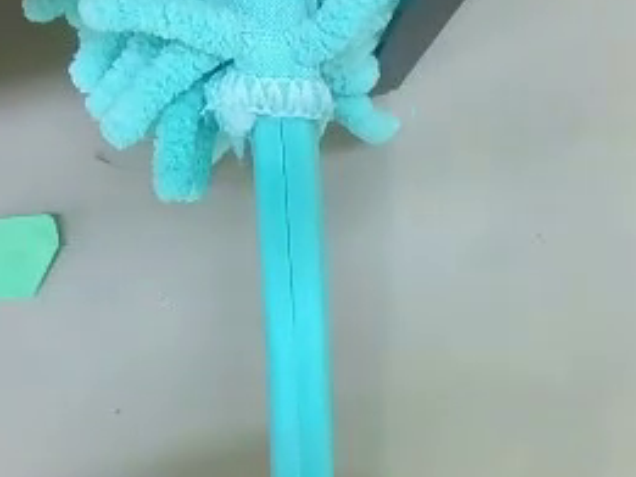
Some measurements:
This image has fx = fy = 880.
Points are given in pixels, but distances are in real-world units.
Going straight from pixel (84, 237) to pixel (81, 412) covers 4.5 centimeters.
The camera is separated from pixel (123, 456) by 21.9 centimeters.
Pixel (123, 456) lies at a distance from pixel (300, 222) of about 11.4 centimeters.
Of pixel (152, 120) and pixel (240, 393), the lower depth value goes to pixel (152, 120).
Seen from the camera, pixel (84, 237) lies at a depth of 21.8 centimeters.
